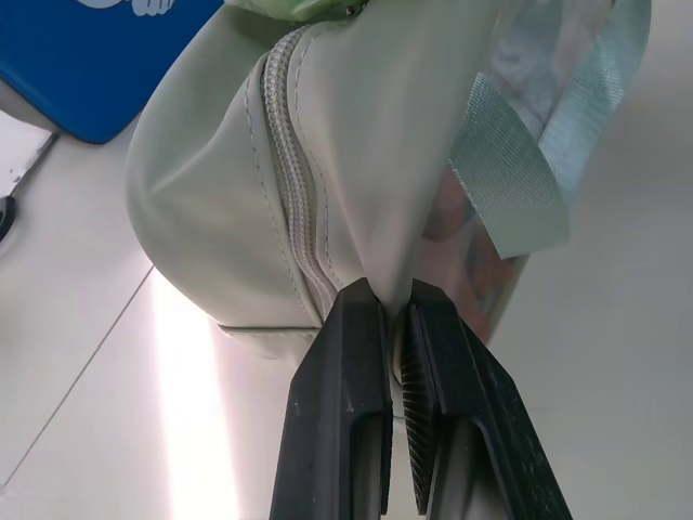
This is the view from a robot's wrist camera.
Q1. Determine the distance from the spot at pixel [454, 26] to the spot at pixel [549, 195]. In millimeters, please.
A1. Straight line: 63 mm.

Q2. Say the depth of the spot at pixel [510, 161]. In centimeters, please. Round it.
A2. Looks like 11 cm.

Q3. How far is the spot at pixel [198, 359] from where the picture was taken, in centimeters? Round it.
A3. The camera is 25 cm from the spot at pixel [198, 359].

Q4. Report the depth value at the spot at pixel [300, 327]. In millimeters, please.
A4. Maybe 140 mm.

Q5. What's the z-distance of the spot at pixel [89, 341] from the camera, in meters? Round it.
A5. The camera is 0.28 m from the spot at pixel [89, 341].

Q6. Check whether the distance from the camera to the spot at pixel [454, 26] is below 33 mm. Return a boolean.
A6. False

